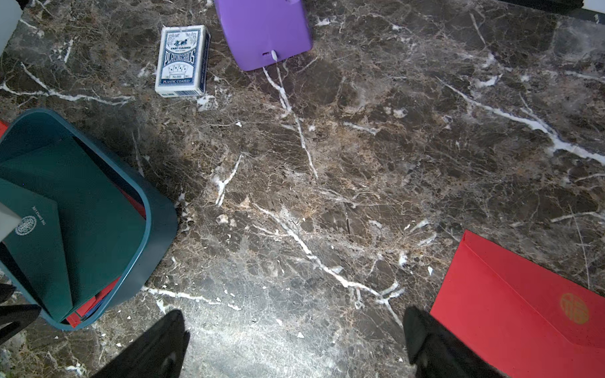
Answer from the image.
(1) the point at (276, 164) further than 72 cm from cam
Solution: No.
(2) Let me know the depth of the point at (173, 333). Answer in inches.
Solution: About 3.2 in.
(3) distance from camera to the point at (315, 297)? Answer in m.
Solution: About 0.265 m.
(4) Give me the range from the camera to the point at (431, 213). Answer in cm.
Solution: About 26.5 cm.
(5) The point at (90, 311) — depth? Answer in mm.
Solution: About 219 mm.
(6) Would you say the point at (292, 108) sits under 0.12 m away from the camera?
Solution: No.
